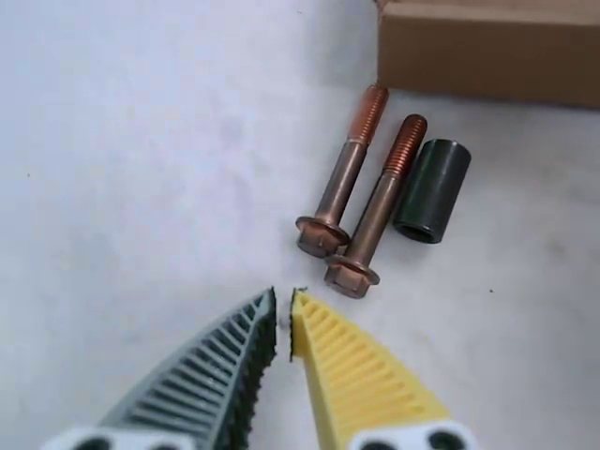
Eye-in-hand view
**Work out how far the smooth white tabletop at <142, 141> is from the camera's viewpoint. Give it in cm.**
around 19.3cm

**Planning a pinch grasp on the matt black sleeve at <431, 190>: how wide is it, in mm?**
around 18mm

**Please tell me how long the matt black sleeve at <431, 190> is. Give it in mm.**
around 38mm

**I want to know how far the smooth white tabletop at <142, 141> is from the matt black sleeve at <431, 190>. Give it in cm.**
around 12.9cm

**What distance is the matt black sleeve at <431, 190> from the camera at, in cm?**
around 14.5cm

